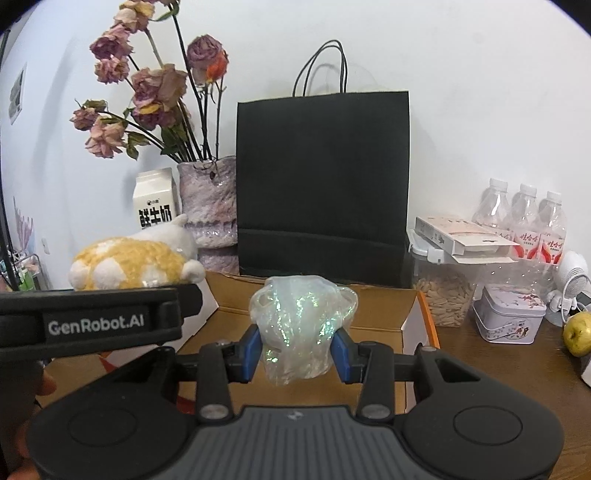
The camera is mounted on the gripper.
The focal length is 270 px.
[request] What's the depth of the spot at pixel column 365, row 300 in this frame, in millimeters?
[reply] The camera is 360 mm from the spot at pixel column 365, row 300.
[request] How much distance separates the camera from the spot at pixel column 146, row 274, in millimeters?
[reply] It's about 127 mm away.
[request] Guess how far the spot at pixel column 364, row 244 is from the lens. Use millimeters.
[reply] That's 360 mm.
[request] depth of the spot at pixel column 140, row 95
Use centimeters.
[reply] It's 27.7 cm away.
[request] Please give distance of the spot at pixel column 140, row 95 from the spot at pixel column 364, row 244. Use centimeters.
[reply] Just about 37.7 cm.
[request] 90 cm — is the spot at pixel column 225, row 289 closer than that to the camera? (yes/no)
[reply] Yes
